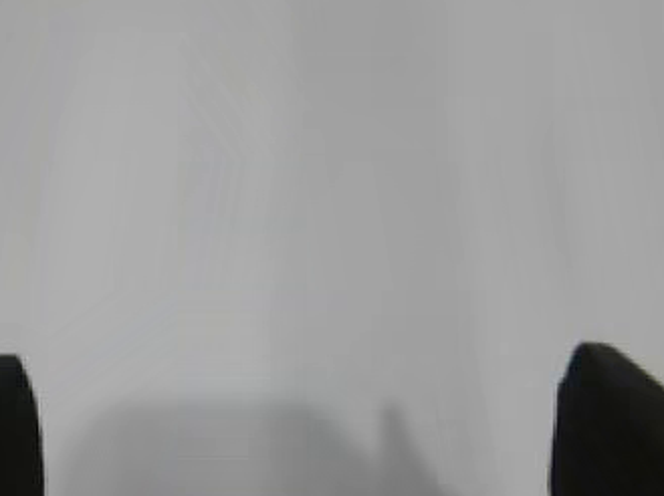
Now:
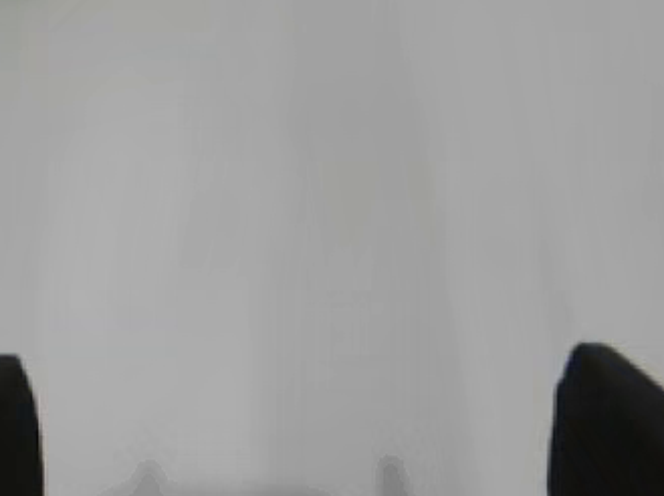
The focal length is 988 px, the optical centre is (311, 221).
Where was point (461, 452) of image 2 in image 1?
[465, 391]
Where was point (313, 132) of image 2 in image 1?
[320, 60]
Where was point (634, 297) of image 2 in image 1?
[644, 236]
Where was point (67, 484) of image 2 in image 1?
[70, 419]
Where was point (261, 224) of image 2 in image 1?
[265, 157]
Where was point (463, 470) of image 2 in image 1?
[466, 410]
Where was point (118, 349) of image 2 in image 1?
[120, 284]
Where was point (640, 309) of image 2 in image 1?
[650, 249]
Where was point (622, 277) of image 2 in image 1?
[633, 215]
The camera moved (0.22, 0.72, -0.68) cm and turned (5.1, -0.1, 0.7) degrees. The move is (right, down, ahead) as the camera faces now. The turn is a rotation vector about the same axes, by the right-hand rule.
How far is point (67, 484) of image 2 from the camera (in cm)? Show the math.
In image 1: (70, 419)
Lens distortion: small
Without the rotation = (70, 419) rotated by (-5.1, 0.1, -0.7) degrees = (69, 515)
Disparity in y = 515 - 484 = 31 px
Pixels from centre = 515 - 221 = 294 px
Depth = (focal length * move down - pixels from centre * move ahead) / disparity = (988 * 0.72 - 294 * (-0.68)) / 31 = (711.36 - (-199.92)) / 31 = 911.28 / 31 = 29.4 cm
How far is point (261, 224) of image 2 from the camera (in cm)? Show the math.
In image 1: (265, 157)
Lens distortion: small
Without the rotation = (265, 157) rotated by (-5.1, 0.1, -0.7) degrees = (267, 246)
Disparity in y = 246 - 224 = 22 px
Pixels from centre = 246 - 221 = 25 px
Depth = (focal length * move down - pixels from centre * move ahead) / disparity = (988 * 0.72 - 25 * (-0.68)) / 22 = (711.36 - (-17)) / 22 = 728.36 / 22 = 33.1 cm
